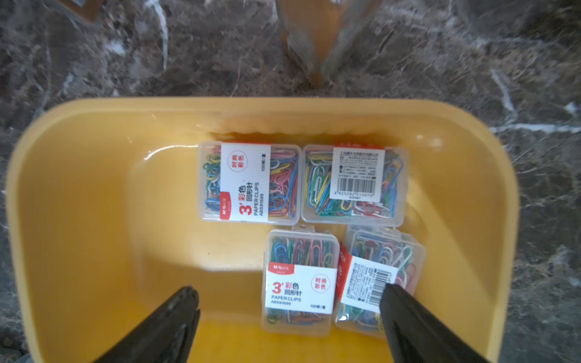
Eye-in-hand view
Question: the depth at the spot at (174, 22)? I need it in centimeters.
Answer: 15.0 centimeters.

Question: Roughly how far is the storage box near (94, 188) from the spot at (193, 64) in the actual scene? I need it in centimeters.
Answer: 10.4 centimeters.

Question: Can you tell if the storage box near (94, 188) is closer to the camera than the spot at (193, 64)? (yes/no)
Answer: Yes.

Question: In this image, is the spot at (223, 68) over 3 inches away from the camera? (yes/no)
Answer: Yes.

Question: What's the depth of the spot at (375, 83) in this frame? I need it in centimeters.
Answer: 15.1 centimeters.

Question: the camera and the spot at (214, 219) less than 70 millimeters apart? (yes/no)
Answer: No.

